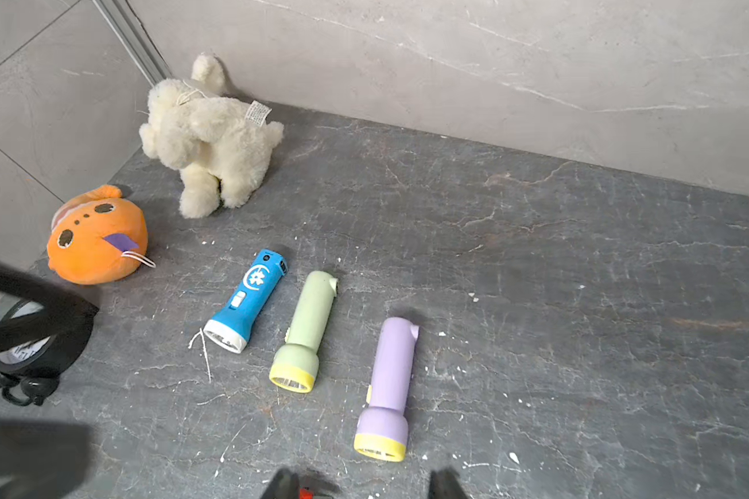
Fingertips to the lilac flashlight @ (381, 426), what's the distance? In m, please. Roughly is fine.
0.25

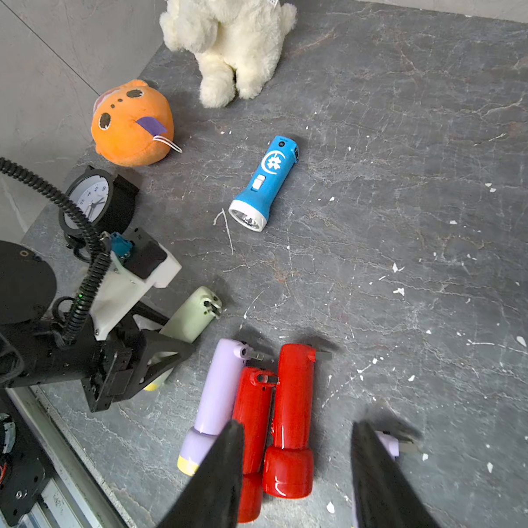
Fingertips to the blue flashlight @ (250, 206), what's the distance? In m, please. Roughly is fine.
0.28

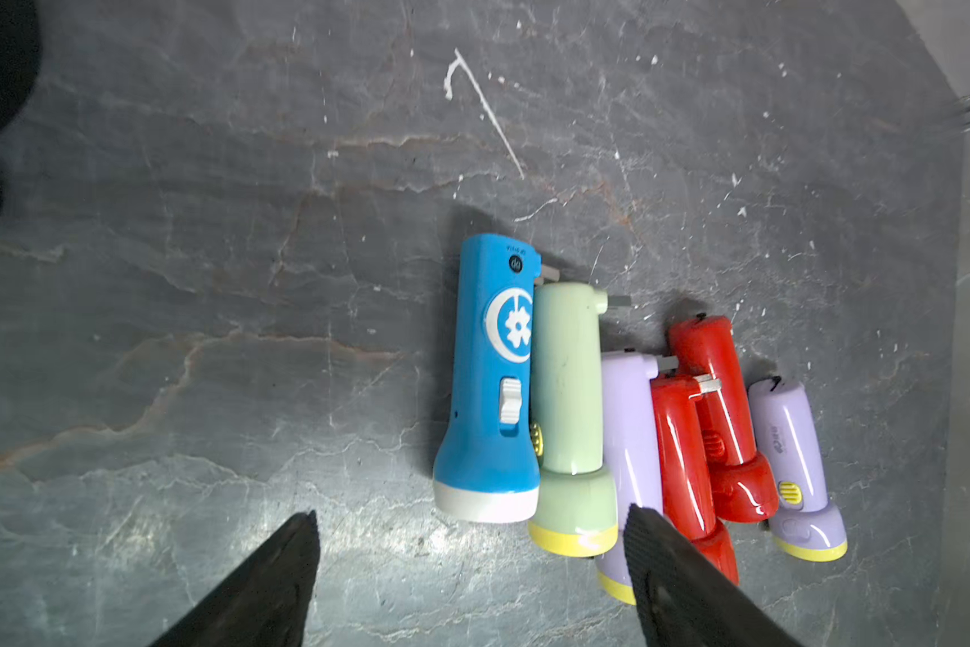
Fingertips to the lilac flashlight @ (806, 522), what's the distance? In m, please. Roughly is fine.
0.32

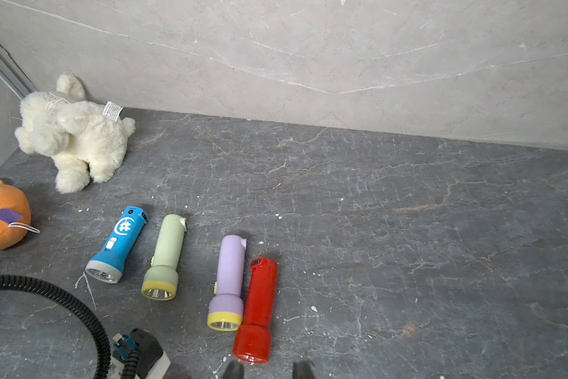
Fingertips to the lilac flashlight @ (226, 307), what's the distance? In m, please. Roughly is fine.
0.26

